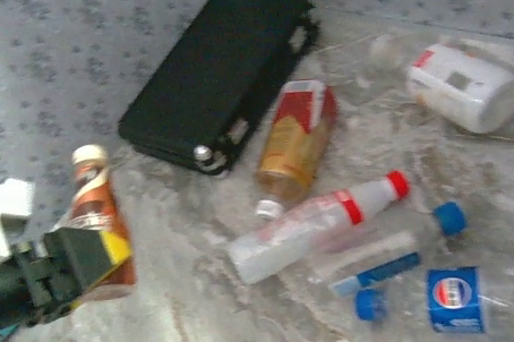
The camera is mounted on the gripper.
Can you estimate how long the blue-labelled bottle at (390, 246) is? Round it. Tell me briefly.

Roughly 16 centimetres at its longest.

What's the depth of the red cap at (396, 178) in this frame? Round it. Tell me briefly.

It's 47 centimetres away.

